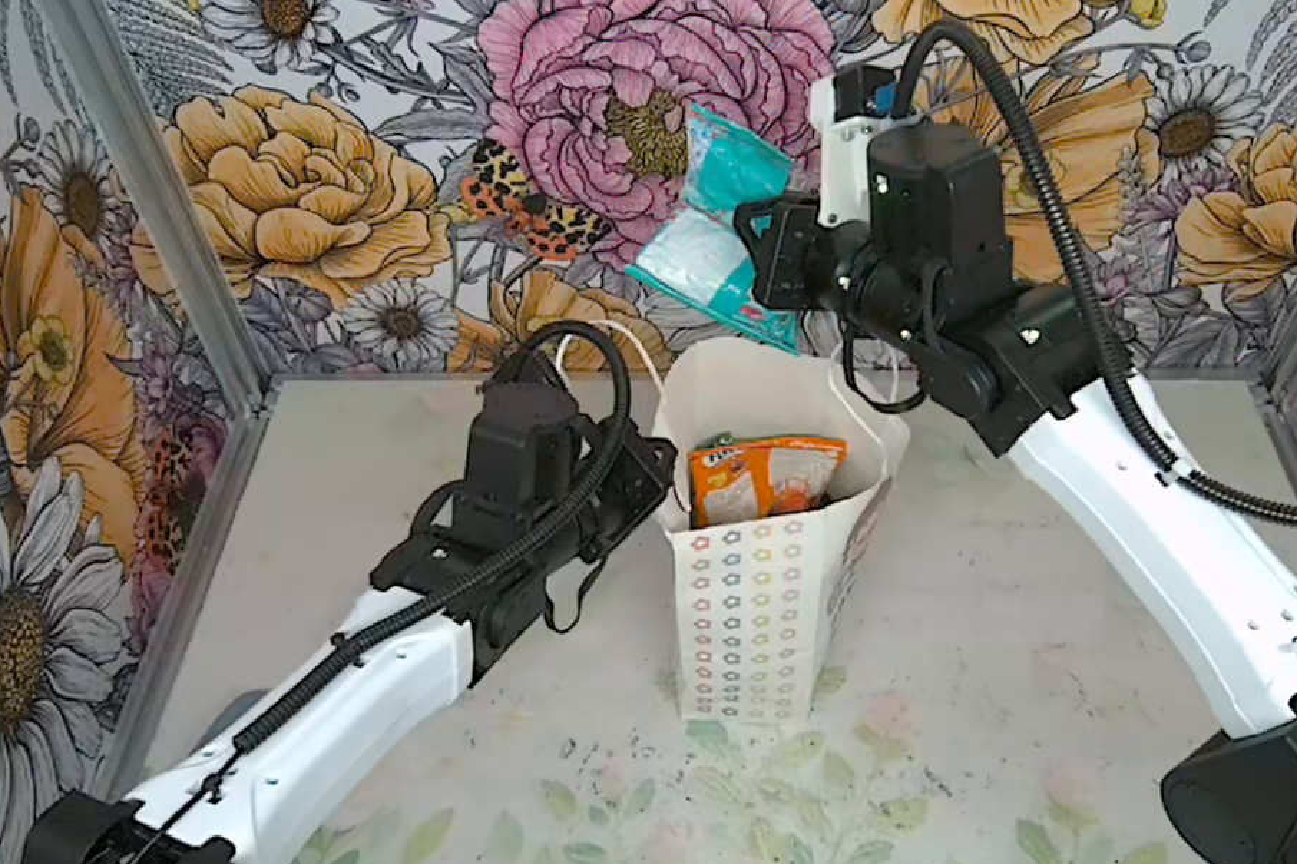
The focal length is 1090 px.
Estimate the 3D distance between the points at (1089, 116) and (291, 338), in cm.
88.2
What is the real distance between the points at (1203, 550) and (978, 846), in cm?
47.1
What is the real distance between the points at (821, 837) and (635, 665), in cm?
22.8
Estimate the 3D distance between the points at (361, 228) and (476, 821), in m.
0.61
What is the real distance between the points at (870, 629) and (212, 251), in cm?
78.0
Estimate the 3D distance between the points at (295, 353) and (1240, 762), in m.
1.09
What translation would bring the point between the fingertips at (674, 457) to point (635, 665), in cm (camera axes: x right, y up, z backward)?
-4.3, -18.8, -16.1
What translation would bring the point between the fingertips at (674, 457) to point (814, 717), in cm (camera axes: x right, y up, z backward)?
11.9, -22.8, -12.7
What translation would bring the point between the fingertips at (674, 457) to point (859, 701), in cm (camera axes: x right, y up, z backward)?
16.0, -21.6, -13.9
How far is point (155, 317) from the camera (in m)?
1.09
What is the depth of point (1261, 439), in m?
1.20
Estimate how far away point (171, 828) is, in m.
0.45
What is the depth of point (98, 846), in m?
0.43
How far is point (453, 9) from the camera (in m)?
0.95
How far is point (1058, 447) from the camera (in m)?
0.54
